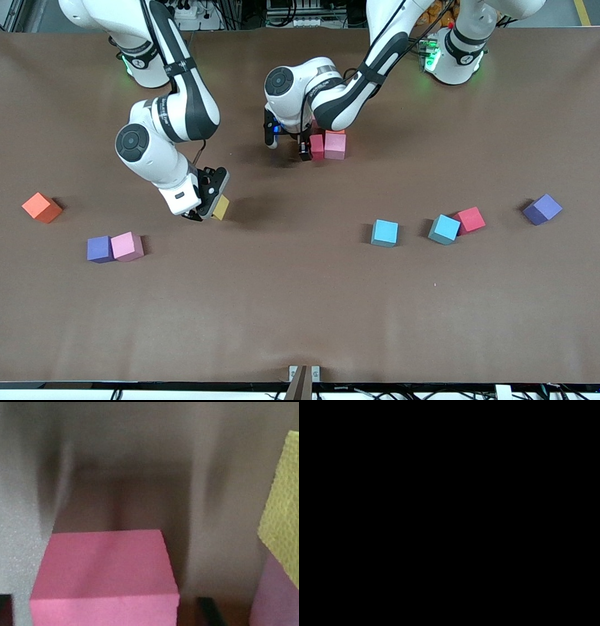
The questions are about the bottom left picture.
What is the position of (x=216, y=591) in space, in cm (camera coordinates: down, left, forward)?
(4.5, -3.9, 21.1)

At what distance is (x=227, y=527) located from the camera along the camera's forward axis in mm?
195

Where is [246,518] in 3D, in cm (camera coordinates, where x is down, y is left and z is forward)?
(0.2, -5.2, 19.4)

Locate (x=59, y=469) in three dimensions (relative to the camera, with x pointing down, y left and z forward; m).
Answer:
(-0.022, 0.045, 0.171)

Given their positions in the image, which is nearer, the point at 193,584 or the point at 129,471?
the point at 129,471

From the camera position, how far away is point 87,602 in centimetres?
13.1

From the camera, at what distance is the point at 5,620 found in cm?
14.3

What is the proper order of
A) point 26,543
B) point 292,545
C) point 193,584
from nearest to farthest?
point 292,545
point 26,543
point 193,584

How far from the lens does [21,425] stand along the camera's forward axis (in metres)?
0.160

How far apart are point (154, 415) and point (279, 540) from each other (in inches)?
3.34

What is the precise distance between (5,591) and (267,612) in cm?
14.6

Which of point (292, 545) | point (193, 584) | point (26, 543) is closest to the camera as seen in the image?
point (292, 545)

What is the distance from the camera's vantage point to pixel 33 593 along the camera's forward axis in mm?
134

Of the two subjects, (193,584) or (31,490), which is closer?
(31,490)

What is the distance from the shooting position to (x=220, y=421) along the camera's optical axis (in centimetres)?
17.0

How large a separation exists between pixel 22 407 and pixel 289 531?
137 millimetres

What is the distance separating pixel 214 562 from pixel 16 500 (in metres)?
0.114

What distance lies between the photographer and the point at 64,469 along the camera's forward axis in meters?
0.171

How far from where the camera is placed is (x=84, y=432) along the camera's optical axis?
6.49 inches

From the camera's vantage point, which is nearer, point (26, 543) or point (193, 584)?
point (26, 543)

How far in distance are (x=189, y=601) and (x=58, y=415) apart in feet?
0.425

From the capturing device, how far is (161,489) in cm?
18.1

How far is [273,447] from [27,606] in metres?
0.161
